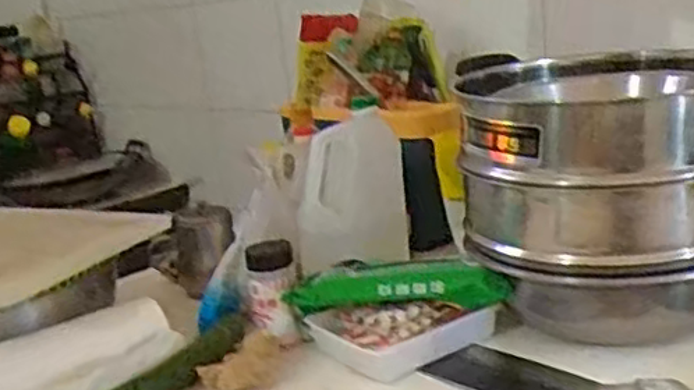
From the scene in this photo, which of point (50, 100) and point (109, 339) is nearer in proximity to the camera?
point (109, 339)

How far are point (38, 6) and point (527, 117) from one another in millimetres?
1501

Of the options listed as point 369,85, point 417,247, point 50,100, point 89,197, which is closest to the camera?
point 417,247

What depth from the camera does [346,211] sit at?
1068 mm

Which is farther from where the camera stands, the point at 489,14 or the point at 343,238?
the point at 489,14

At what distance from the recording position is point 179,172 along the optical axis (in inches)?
87.67

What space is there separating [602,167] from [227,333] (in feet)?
1.499

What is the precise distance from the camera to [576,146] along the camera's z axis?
2.887ft

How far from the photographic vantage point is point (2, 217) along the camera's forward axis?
3.226 feet

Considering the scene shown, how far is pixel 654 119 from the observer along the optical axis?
0.844 m

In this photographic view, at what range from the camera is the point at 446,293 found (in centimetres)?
93.0

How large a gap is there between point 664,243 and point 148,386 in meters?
0.561

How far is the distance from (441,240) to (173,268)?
1.240ft

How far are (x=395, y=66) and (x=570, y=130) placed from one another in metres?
0.491

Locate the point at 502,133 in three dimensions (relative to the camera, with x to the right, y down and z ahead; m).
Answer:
(0.159, -0.063, 0.845)

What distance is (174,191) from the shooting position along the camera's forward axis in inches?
87.07

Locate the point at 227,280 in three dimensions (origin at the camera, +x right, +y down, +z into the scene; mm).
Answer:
(-141, 102, 992)

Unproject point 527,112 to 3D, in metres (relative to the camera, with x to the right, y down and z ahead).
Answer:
(0.197, -0.091, 0.903)

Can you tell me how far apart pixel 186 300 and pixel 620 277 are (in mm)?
626

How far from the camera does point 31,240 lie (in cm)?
105.2

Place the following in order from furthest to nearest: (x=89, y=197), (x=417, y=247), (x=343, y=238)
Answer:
(x=89, y=197)
(x=417, y=247)
(x=343, y=238)

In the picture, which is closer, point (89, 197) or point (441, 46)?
point (441, 46)

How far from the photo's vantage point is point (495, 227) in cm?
93.3
